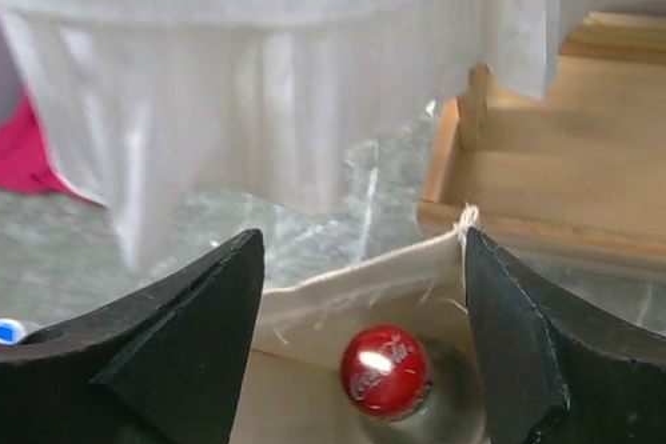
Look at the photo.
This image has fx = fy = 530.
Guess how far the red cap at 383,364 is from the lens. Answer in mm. roughly 156 mm
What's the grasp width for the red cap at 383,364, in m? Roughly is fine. roughly 0.03 m
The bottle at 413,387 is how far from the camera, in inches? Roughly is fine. roughly 6 in
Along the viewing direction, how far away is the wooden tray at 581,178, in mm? roughly 469 mm
